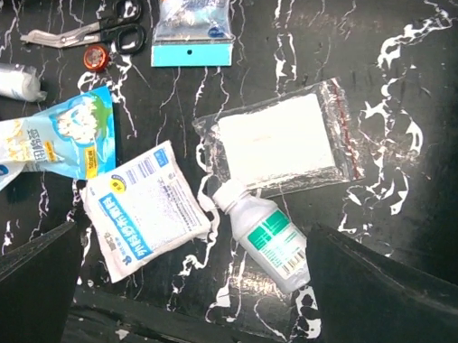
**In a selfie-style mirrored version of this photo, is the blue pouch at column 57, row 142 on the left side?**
no

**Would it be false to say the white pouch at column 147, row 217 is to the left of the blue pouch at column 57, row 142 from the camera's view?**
yes

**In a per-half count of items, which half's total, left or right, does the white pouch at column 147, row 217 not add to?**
right

